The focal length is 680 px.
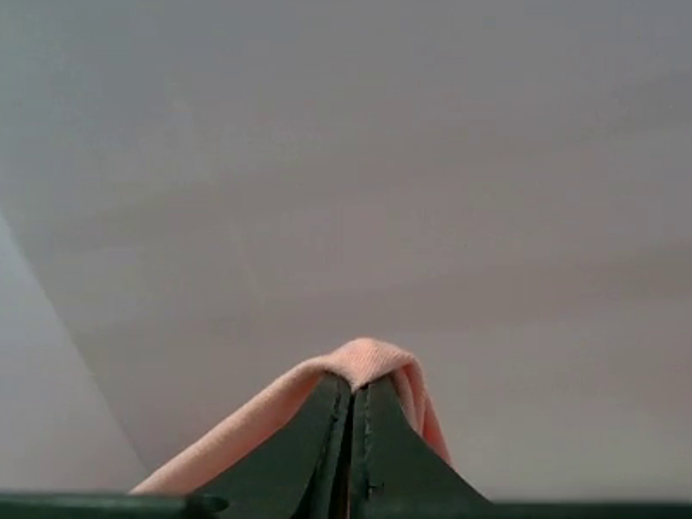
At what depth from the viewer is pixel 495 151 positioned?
751 mm

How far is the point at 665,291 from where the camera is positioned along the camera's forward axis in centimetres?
74.8

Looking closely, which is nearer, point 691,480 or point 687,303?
point 687,303

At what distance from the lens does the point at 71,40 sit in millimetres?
886

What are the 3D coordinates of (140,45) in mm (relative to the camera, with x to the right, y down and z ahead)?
(-248, -258, 853)

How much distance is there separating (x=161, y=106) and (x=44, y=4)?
0.19 meters

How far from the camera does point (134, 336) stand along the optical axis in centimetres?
108.7

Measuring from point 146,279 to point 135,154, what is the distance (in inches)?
7.67

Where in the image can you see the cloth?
(372, 357)

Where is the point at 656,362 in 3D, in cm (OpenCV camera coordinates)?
(37.5, 12.4, 78.8)

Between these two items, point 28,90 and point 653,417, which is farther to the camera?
point 28,90

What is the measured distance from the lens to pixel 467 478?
0.97 m

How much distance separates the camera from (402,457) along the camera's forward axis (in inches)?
3.50

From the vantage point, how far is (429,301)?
2.838ft

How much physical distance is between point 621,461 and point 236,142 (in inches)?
25.64

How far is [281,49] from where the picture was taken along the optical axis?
790 millimetres

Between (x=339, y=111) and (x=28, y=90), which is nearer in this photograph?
(x=339, y=111)

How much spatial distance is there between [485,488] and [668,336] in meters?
0.36
